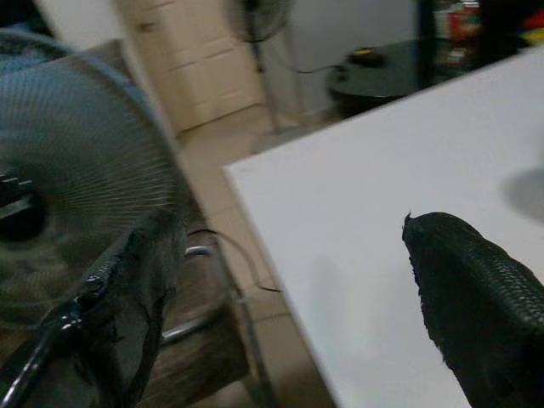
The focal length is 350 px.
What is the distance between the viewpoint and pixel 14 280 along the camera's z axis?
1.574 ft

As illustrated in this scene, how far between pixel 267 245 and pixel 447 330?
24.5cm

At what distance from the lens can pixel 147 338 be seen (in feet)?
0.239

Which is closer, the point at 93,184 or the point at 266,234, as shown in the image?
the point at 266,234

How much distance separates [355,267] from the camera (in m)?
0.268

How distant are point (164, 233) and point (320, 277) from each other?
204 millimetres

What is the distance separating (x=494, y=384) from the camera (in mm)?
65

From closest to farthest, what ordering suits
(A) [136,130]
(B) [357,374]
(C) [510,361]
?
(C) [510,361]
(B) [357,374]
(A) [136,130]

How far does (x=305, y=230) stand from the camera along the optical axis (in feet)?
1.051

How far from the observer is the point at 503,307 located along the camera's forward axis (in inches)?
2.39

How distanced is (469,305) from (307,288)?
204 millimetres

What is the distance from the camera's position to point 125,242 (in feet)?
0.244

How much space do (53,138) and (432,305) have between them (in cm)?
47.8

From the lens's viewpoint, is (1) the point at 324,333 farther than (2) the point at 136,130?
No

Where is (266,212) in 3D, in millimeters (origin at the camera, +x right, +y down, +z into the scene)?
(-7, 12, 360)

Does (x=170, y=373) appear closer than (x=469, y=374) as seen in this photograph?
No

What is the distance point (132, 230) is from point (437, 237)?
7.1 cm

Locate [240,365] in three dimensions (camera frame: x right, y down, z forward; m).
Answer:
(-0.053, 0.267, 0.556)

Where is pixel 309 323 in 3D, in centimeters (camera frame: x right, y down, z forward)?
(2.6, 8.7, 24.4)

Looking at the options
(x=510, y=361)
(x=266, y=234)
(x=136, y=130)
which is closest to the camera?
(x=510, y=361)

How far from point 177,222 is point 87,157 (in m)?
0.416

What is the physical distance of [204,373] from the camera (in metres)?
0.552

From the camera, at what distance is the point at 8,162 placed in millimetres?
421
